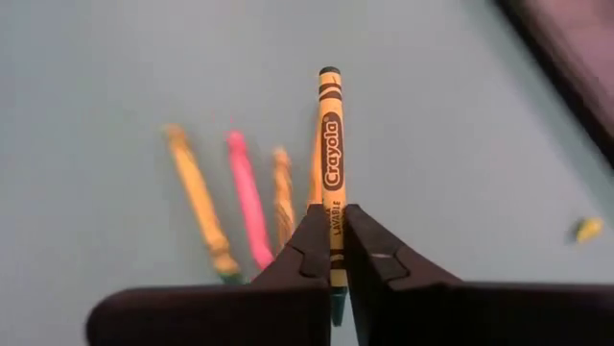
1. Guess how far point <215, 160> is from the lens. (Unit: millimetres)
161
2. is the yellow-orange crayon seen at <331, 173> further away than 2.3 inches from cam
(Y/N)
Y
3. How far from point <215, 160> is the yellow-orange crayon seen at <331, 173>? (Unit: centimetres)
7.9
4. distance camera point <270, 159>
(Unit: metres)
0.167
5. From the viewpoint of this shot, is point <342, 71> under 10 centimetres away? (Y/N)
N
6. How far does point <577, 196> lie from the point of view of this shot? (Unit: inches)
7.9
